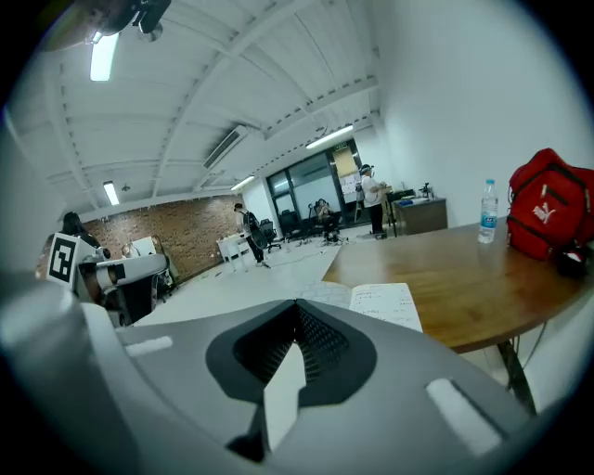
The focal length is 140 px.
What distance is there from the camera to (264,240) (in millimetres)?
3041

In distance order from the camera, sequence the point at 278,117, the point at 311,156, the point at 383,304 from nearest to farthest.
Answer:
the point at 383,304 < the point at 278,117 < the point at 311,156

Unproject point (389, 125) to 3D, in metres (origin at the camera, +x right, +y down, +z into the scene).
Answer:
(1.785, -2.095, 2.039)

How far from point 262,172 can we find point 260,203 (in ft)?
3.868

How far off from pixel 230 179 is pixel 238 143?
8.743 feet

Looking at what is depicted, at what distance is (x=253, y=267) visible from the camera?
3161 millimetres

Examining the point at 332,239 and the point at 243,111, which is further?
the point at 332,239

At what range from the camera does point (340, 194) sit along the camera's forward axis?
13.360 feet

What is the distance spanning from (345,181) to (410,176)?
213.6 cm

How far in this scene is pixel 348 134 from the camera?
3.301 metres

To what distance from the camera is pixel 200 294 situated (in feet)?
7.790

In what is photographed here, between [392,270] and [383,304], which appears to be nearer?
[383,304]

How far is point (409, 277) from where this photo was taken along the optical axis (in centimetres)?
32.1

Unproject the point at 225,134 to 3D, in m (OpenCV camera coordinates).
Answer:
(-1.422, -1.983, 2.282)

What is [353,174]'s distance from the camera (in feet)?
12.175

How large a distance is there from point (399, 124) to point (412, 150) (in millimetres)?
511

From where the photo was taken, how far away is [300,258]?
2886mm

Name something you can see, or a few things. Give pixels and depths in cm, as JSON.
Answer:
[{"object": "notebook", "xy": [385, 304], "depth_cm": 26.4}]
